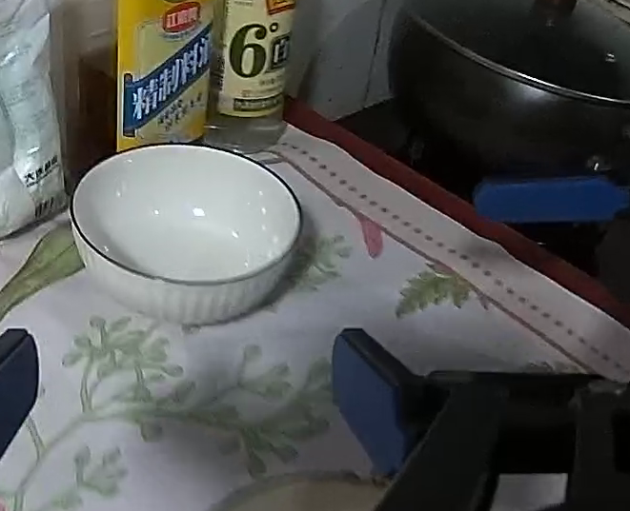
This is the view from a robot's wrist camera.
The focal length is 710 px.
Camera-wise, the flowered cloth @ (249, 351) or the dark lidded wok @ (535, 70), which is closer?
flowered cloth
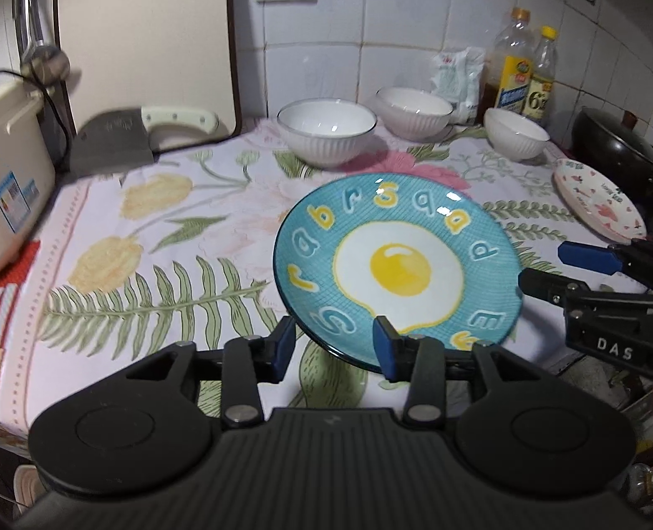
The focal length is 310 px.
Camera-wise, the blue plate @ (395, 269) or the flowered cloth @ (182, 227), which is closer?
blue plate
